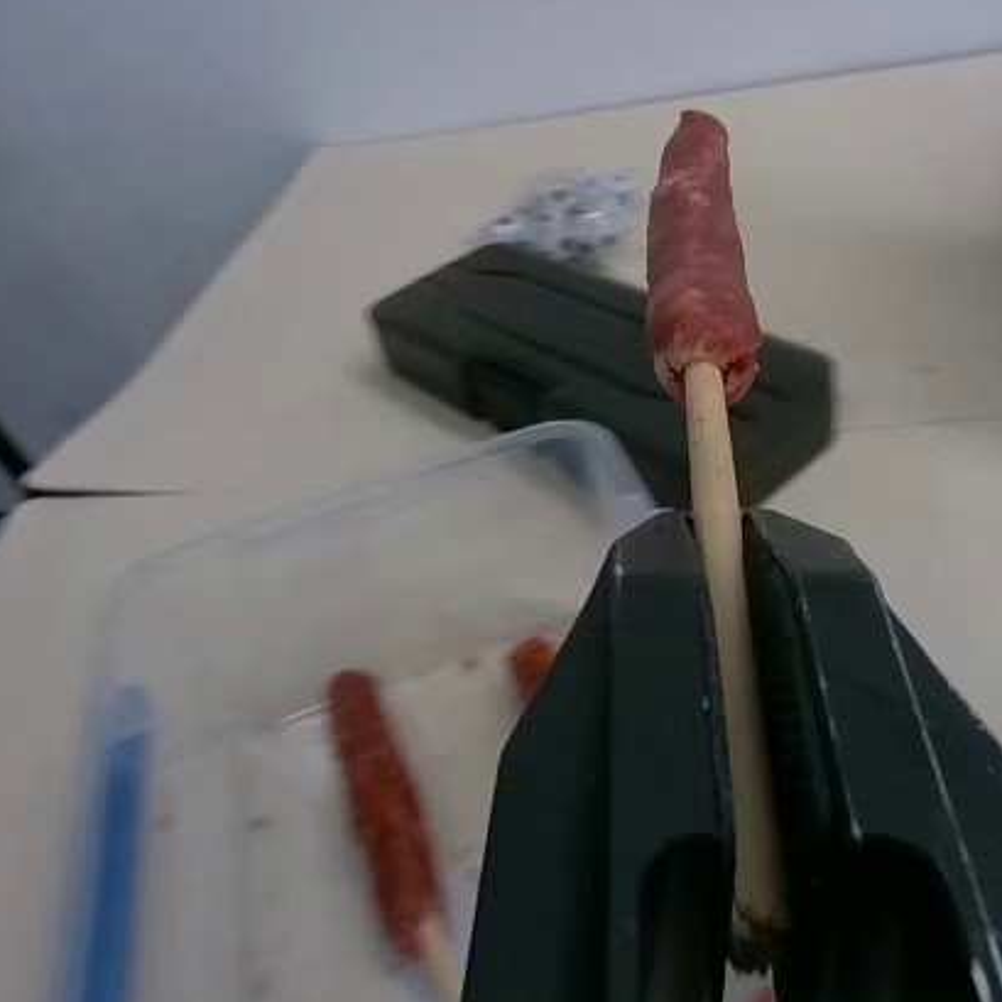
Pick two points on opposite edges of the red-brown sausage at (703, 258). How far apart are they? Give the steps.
Physical span ≈ 1.5 cm
Edges: (646, 269), (743, 252)
Span in pixels = √((743 - 646)² + (269 - 252)²) = 98 px
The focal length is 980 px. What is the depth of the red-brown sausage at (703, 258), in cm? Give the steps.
Depth = focal length · physical span / span in pixels = 980 · 1.5 / 98 = 15.0 cm
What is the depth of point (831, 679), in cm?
6.6
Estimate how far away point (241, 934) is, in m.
0.245
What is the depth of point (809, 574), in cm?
7.5
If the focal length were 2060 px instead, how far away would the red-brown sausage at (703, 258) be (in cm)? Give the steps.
Depth = focal length · physical span / span in pixels = 2060 · 1.5 / 98 = 31.5 cm
